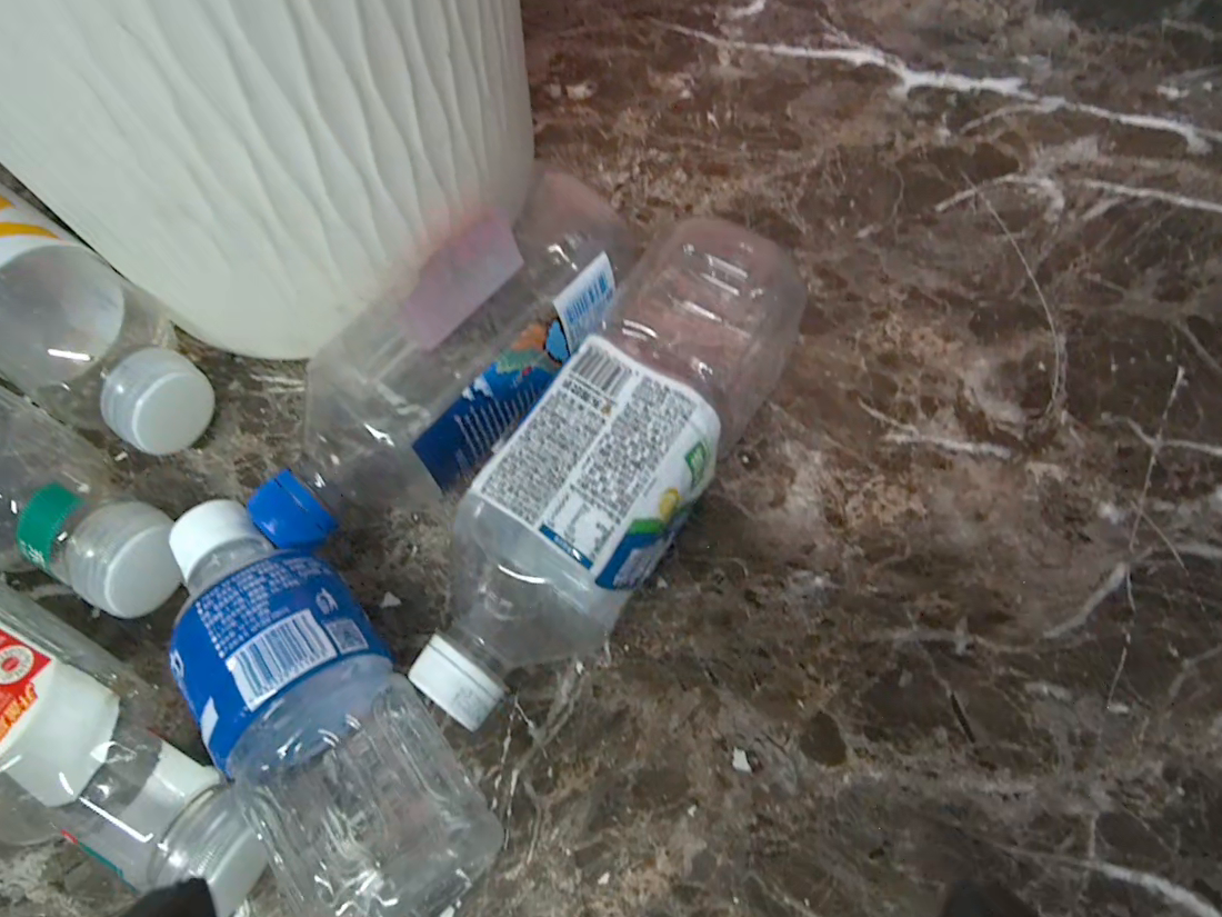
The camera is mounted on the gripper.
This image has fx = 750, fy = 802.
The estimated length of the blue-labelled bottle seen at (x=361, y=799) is 162 mm.
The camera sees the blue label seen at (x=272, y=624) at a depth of 245 mm.
